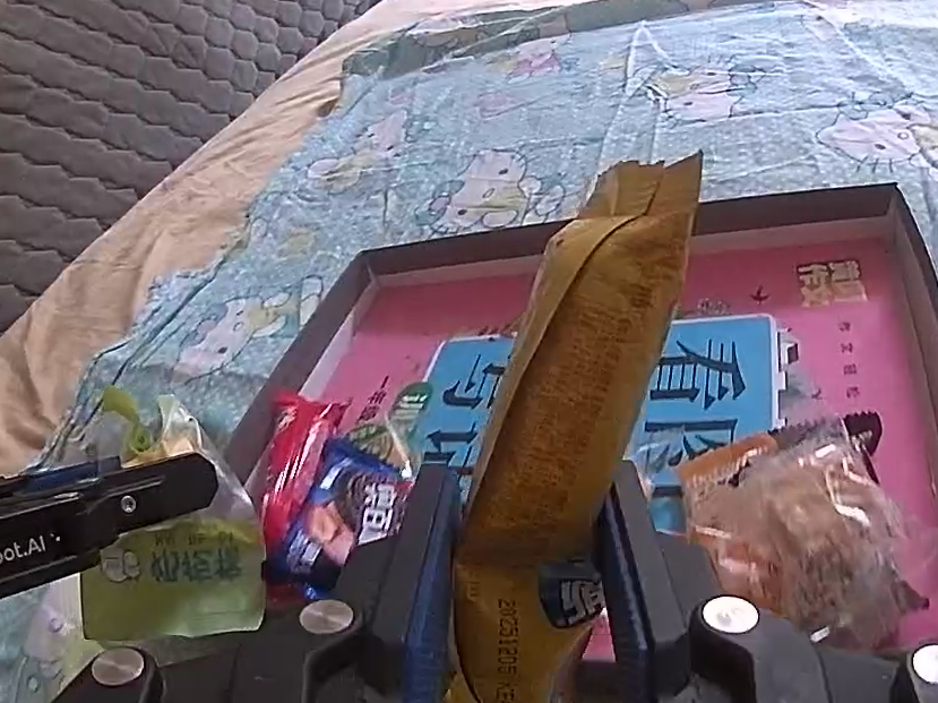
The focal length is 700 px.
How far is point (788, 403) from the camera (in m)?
0.259
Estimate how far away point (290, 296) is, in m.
0.452
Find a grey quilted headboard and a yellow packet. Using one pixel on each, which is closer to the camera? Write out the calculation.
Grey quilted headboard: at (14, 20), depth ≈ 58.0 cm
Yellow packet: at (610, 275), depth ≈ 10.6 cm
Compare the depths: 10.6 < 58.0
Answer: yellow packet
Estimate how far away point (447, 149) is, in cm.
54.6
